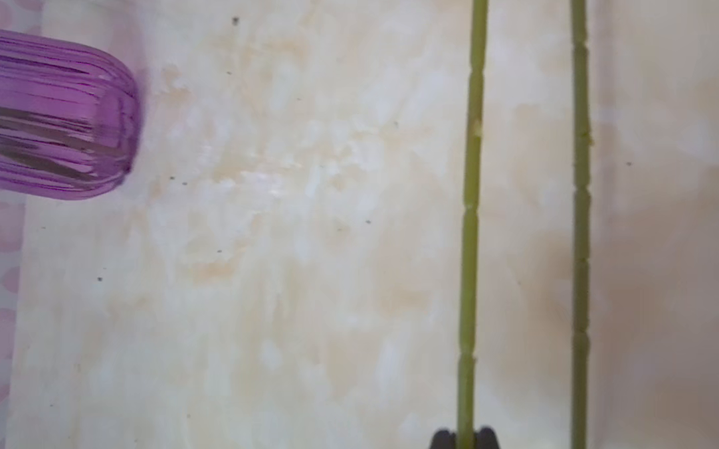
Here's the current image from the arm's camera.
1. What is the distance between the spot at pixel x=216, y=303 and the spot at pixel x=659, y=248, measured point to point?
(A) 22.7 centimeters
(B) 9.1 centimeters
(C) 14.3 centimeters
A
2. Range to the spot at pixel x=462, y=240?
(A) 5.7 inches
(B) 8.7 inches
A
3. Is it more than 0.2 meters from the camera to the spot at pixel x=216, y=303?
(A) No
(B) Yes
B
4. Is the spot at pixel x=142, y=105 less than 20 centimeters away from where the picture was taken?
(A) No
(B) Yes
A
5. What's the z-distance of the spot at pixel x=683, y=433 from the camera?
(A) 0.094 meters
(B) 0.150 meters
A
